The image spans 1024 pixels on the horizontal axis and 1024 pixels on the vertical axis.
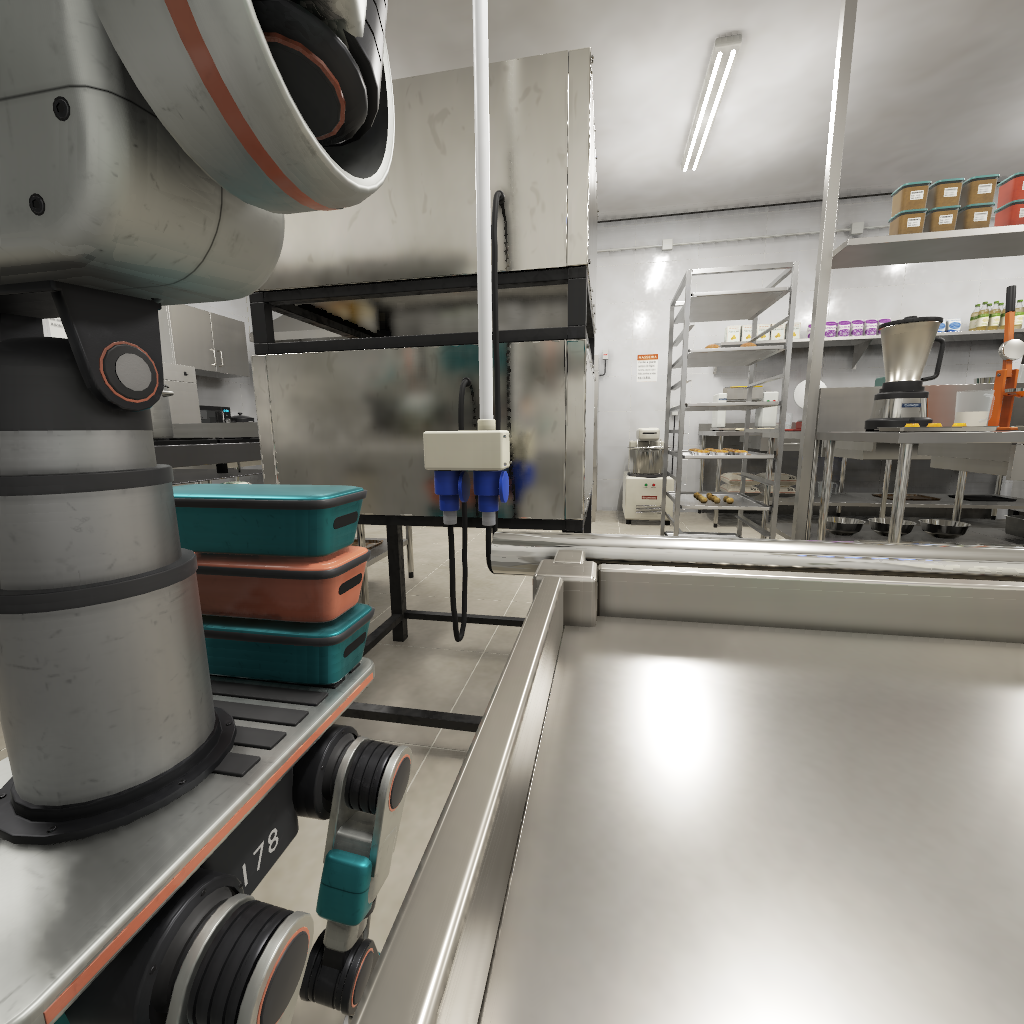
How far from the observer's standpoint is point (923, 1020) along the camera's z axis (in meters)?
0.071

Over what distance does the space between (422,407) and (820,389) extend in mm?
2204

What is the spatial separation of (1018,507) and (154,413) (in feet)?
19.113

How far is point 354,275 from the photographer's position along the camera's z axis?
3.614ft

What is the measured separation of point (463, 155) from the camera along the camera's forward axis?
1.010 m

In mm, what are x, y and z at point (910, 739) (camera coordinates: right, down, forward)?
(116, 66, 135)

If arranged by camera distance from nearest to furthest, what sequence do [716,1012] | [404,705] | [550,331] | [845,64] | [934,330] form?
[716,1012]
[550,331]
[404,705]
[934,330]
[845,64]

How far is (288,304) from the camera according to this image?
4.111 ft

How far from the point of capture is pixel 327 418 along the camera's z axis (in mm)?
1177

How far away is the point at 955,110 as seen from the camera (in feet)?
10.440

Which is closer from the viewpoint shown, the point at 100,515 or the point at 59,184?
the point at 59,184

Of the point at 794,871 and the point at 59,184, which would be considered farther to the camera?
the point at 59,184

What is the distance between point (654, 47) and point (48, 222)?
3557mm

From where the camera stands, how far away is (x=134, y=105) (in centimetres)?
28.2

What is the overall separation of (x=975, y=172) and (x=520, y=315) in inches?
204.88

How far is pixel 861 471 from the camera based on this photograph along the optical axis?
4726 mm

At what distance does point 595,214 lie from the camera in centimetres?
143.1

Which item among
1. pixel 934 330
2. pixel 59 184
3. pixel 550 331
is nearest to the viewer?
pixel 59 184

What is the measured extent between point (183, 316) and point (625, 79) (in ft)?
12.943

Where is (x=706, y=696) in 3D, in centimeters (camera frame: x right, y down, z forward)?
(6.6, 6.3, 15.8)

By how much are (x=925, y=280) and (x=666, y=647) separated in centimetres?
606.1

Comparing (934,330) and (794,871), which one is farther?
(934,330)

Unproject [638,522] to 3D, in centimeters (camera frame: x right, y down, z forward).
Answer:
(125.0, 10.4, 459.5)
